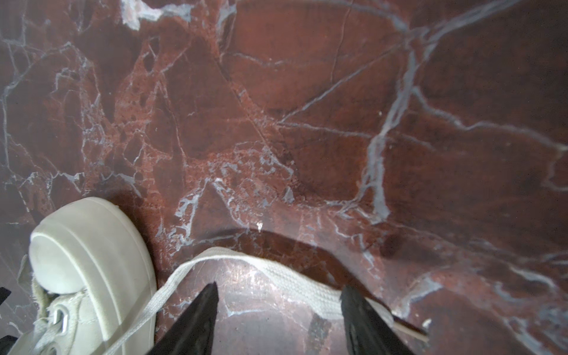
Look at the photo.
Relative to where the hand is now, is the shoe near x=93, y=282 left or right?
Answer: Left.
how far ahead of the gripper tips is the shoe near x=93, y=282 along its axis
Answer: 3.4 centimeters.
